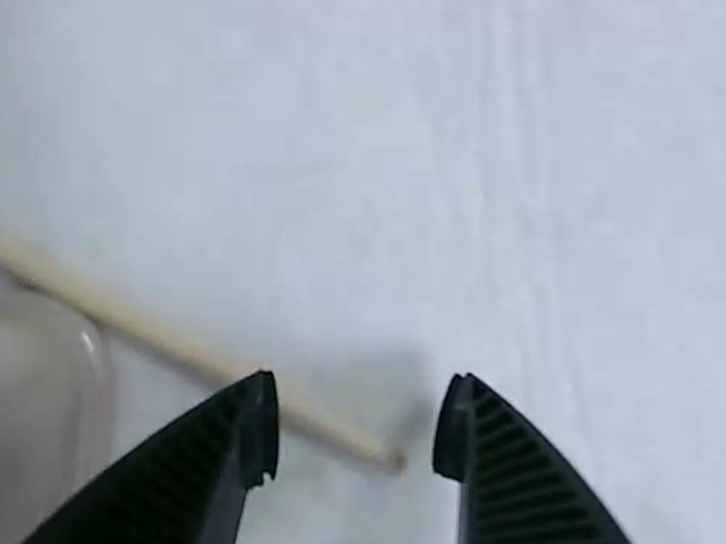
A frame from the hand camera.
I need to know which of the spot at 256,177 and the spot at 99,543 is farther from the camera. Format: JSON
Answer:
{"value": "spot at 256,177"}
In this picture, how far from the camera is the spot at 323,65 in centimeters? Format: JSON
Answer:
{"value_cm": 16.5}
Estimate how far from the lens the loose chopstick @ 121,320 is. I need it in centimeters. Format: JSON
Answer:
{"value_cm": 16.0}
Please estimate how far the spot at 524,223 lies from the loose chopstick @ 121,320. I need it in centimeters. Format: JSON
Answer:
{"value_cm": 9.5}
